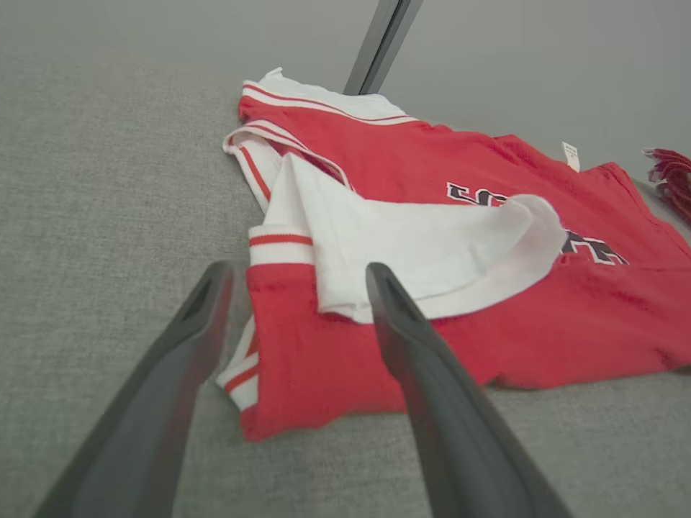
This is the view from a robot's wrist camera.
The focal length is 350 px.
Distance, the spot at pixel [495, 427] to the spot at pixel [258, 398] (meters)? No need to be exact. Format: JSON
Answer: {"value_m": 0.07}
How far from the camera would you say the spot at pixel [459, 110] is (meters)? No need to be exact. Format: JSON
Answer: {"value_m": 0.71}
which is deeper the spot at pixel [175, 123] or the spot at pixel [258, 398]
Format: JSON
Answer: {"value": "spot at pixel [175, 123]"}
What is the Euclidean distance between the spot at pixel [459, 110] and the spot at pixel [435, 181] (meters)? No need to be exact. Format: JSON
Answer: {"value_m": 0.54}
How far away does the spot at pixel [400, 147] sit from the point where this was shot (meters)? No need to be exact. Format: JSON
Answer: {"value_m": 0.27}
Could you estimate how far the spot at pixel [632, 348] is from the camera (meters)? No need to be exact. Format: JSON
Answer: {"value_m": 0.21}
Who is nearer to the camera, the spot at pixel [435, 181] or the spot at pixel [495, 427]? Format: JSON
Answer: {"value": "spot at pixel [495, 427]"}
